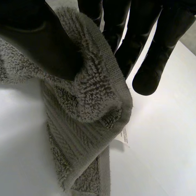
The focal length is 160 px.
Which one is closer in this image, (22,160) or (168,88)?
(22,160)

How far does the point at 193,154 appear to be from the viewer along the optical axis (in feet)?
0.78

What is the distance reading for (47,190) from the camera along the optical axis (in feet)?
0.41

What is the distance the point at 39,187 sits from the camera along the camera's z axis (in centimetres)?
12.5

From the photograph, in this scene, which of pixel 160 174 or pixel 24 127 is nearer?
pixel 24 127

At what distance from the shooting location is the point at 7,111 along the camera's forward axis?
0.14 metres

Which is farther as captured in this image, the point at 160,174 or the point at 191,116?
the point at 191,116

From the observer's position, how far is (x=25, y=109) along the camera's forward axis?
147 millimetres

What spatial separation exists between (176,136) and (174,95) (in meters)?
0.09

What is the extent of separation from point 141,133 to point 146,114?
37 millimetres

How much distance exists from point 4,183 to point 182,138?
23.6 centimetres

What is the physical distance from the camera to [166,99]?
283 millimetres

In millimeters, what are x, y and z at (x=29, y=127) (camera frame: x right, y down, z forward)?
(-61, 26, 142)

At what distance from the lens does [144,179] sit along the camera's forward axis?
0.18m

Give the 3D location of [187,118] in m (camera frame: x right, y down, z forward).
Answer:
(0.155, 0.036, 0.281)

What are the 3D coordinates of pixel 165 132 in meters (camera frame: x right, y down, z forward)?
(0.098, 0.049, 0.235)

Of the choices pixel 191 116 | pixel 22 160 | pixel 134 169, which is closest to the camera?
pixel 22 160

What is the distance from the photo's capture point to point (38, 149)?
0.14m

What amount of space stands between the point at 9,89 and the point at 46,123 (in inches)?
1.87

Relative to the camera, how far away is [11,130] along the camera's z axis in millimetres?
135

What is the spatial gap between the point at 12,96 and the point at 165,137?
20.1cm

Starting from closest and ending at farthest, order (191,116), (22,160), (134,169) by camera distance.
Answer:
(22,160)
(134,169)
(191,116)

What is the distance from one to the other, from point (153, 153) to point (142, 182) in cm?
4.1
